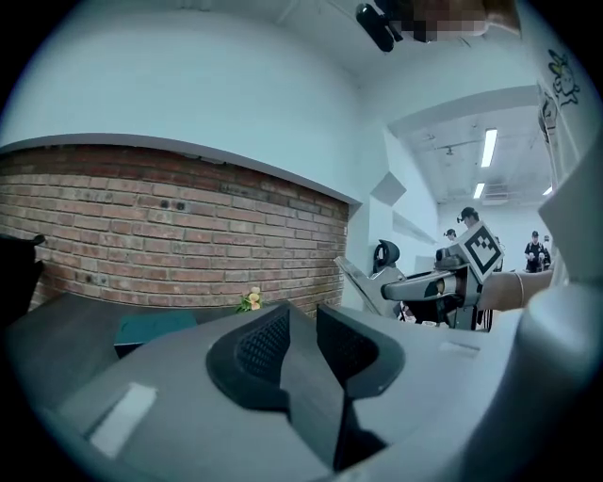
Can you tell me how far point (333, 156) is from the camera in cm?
81.8

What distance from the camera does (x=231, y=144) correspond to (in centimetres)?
48.1

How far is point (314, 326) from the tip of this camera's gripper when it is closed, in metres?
0.516

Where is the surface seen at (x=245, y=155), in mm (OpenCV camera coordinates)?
(-231, -337, 518)

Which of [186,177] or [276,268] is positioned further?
[276,268]

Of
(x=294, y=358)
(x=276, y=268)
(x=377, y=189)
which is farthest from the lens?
(x=377, y=189)

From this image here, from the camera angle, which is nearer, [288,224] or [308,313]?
[288,224]

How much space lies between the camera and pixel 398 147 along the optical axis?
103.3 cm

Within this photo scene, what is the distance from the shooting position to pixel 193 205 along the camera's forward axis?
0.522 m

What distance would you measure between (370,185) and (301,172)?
1.893 feet

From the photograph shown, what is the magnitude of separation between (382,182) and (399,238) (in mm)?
1337

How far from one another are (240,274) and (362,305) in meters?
0.843

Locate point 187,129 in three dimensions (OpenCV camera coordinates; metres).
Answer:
(-0.436, -0.415, 0.378)

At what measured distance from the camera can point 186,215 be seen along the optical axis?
50.5 cm

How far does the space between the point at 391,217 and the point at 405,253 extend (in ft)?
4.239

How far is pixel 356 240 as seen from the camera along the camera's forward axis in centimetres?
101.5

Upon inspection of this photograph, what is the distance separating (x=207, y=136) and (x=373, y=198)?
106.9 centimetres

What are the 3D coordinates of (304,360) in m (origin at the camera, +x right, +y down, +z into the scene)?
(0.009, 0.354, 0.334)

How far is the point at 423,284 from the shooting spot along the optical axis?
15.0 centimetres

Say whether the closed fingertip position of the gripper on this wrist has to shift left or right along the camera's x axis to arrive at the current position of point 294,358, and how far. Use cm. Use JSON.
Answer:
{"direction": "left", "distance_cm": 2.9}

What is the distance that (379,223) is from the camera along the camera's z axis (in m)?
1.026

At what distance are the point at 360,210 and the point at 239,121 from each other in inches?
36.65

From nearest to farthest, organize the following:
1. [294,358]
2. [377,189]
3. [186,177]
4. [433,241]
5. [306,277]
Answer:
[294,358] < [186,177] < [306,277] < [377,189] < [433,241]

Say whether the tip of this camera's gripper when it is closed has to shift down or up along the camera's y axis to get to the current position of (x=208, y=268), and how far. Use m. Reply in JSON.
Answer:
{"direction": "down", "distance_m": 0.087}

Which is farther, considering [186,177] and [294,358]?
[186,177]

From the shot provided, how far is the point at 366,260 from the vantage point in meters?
0.935

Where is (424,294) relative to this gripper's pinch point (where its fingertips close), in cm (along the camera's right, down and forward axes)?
(15.5, 2.2, 3.7)
